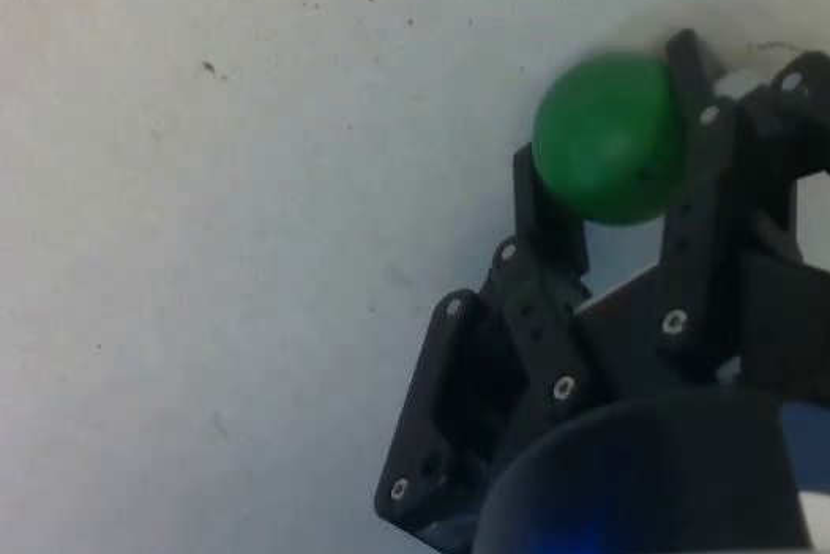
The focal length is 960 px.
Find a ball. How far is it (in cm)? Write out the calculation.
Location: (611, 141)
Edges: (609, 51), (609, 224)
Span in pixels = 224 - 51 = 173 px
Physical span ≈ 4.4 cm
Depth = focal length × physical span / span in pixels = 960 × 4.4 / 173 = 24.4 cm
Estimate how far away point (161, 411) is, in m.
0.34
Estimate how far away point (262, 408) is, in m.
0.34
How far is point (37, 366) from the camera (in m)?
0.33
